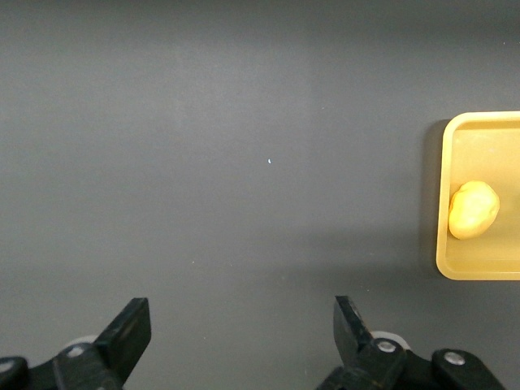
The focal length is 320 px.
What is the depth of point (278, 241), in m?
0.54
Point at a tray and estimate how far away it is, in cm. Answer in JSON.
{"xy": [478, 268], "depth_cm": 50.1}
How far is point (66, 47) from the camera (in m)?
0.51
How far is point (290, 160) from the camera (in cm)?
51.6
